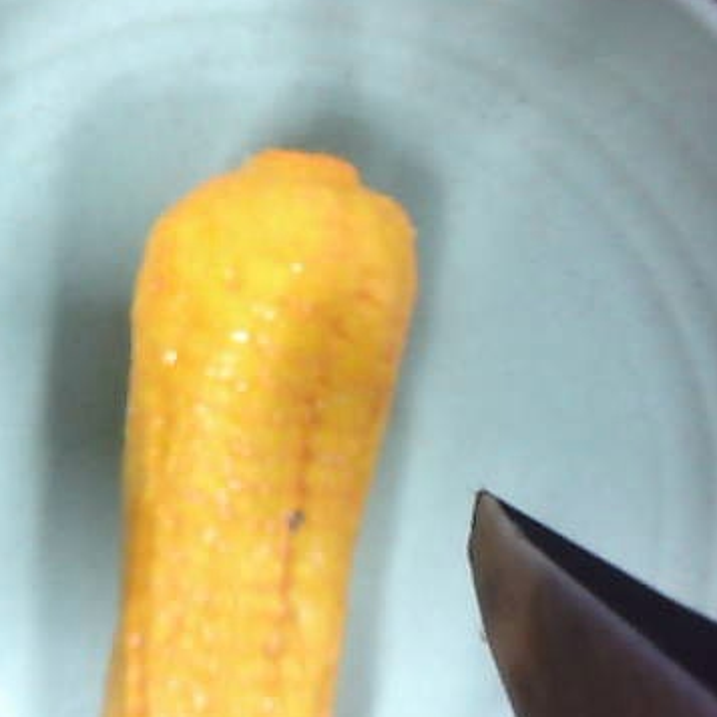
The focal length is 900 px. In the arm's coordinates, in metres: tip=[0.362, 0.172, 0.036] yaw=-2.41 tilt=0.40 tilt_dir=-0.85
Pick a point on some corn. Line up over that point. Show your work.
Corn: pixel (260, 466)
Going straight down, the gripper lands at: (224, 515)
Error right in the picture ≈ 0.004 m
Error up in the picture ≈ 0.009 m
Picture right, in the arm's axes = (cos(yaw), sin(yaw)) = (cos(-2.41), sin(-2.41)) = (-0.744, -0.668)
Picture up, in the arm's axes = (-sin(yaw), cos(yaw)) = (0.668, -0.744)
Move = error right × picture right + error up × picture up = 0.004 × (-0.744, -0.668) + 0.009 × (0.668, -0.744) = (0.003, -0.009) m
New position = tip + move = (0.362, 0.172) + (0.003, -0.009) = (0.365, 0.163) m
Distance to move = √(0.003² + (-0.009)²) = 0.009 m
Lined up before moving (within 0.02 m)? 0.009 < 0.02, so yes
